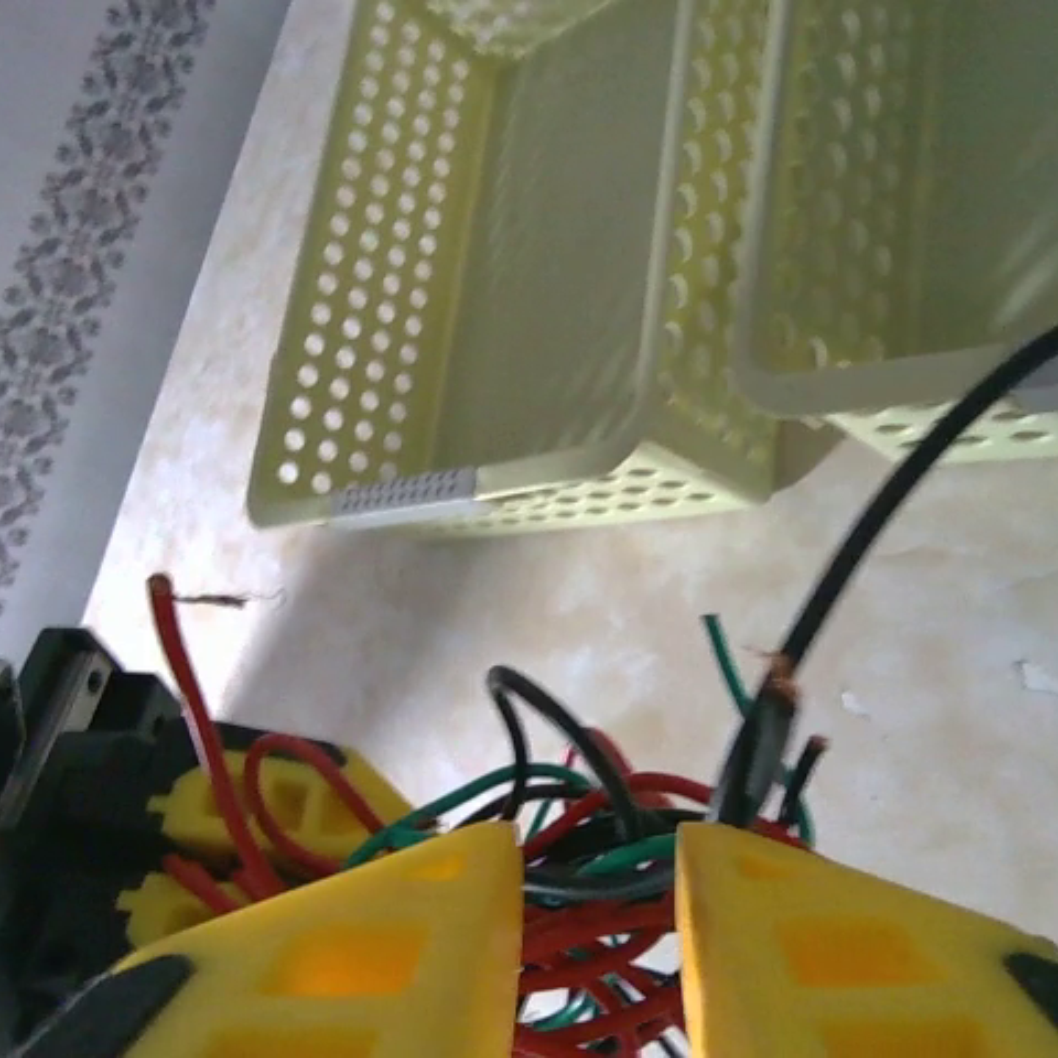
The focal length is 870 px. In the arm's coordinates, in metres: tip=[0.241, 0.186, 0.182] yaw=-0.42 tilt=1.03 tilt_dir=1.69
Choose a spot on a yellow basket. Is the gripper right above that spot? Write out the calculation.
Yellow basket: pixel (503, 351)
Spot straight below the gripper: (1041, 867)
Error right in the picture ~ -0.191 m
Error up in the picture ~ 0.227 m
Picture right, in the arm's axes = (cos(yaw), sin(yaw)) = (cos(-0.42), sin(-0.42)) = (0.913, -0.408)
Picture up, in the arm's axes = (-sin(yaw), cos(yaw)) = (0.408, 0.913)
Move = error right * picture right + error up * picture up = -0.191 * (0.913, -0.408) + 0.227 * (0.408, 0.913) = (-0.082, 0.285) m
Target = tip + move = (0.241, 0.186) + (-0.082, 0.285) = (0.159, 0.471) m
Distance to move = sqrt((-0.082)**2 + 0.285**2) = 0.297 m
Lined up (within 0.02 m)? 0.297 >= 0.02, so no
